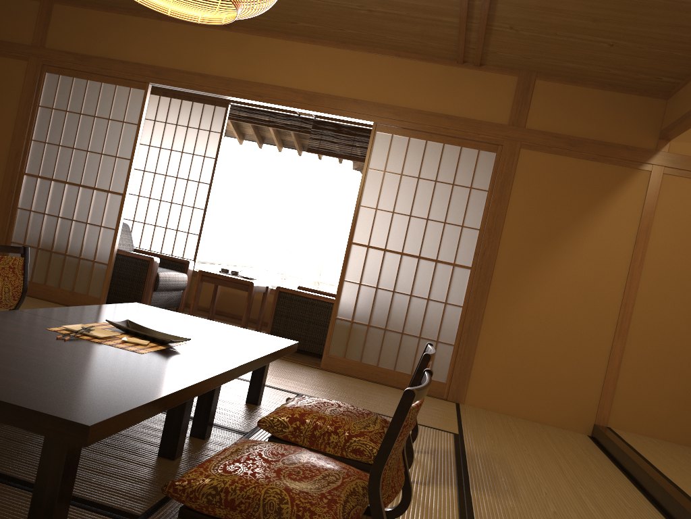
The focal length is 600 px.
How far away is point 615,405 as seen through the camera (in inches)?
168

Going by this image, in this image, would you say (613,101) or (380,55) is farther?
(380,55)

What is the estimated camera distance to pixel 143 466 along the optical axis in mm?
2090

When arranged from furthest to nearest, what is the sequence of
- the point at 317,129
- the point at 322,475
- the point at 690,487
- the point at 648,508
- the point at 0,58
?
the point at 317,129 → the point at 0,58 → the point at 690,487 → the point at 648,508 → the point at 322,475

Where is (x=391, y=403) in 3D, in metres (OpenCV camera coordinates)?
(0.30, 0.87, 3.93)

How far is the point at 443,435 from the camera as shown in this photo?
3405 millimetres

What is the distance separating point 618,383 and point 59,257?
267 inches

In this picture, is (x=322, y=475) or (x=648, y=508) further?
(x=648, y=508)

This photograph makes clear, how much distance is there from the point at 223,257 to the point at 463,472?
10.7m

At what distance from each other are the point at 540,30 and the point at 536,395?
2487 millimetres

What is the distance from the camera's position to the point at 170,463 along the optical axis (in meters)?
2.16

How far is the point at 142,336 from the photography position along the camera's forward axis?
247cm

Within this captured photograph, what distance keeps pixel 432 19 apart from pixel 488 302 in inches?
78.7

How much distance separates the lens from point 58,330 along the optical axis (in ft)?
7.50

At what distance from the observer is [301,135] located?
7.84m

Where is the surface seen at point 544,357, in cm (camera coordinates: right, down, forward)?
(145, 63, 435)

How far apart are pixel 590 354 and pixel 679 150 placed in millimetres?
1573

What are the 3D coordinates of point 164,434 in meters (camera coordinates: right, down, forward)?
(-0.66, 0.60, 2.20)

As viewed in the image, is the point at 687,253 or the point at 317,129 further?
the point at 317,129

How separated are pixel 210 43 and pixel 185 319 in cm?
262

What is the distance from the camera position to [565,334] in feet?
14.2

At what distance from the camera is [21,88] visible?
5.09m

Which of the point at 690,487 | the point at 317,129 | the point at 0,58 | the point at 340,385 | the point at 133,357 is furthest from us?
the point at 317,129
